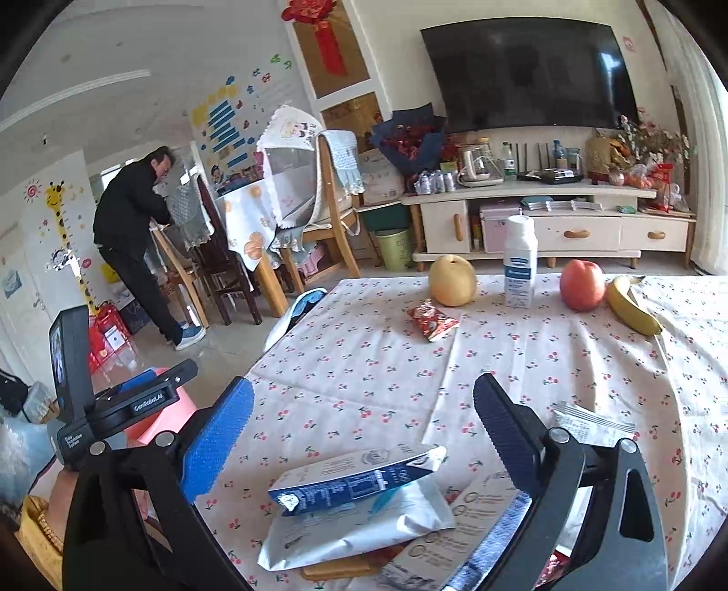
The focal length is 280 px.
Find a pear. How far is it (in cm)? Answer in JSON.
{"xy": [453, 280], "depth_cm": 40.9}
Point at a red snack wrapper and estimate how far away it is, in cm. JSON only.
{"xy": [430, 321], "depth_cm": 39.5}
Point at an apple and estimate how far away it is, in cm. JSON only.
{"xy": [583, 284], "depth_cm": 30.9}
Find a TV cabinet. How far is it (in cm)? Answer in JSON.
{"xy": [546, 227], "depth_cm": 113.7}
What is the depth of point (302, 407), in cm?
33.0
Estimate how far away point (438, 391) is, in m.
0.300
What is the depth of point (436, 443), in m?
0.243
